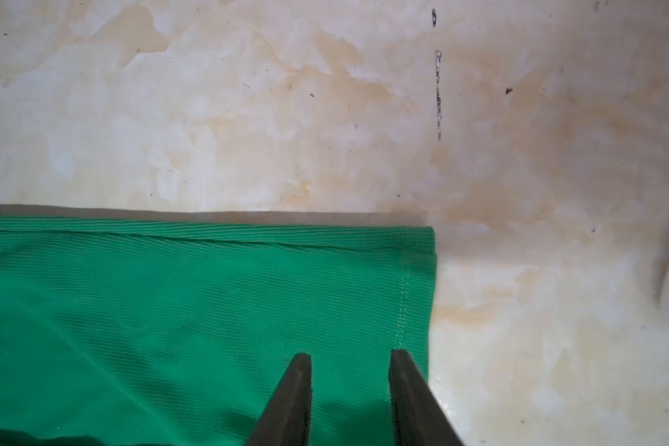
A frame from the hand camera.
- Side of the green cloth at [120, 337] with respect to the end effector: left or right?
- Left.
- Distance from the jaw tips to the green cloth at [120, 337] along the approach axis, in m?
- 0.055 m.
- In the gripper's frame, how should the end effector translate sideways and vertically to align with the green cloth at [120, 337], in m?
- Left: 0.128 m and down: 0.044 m.
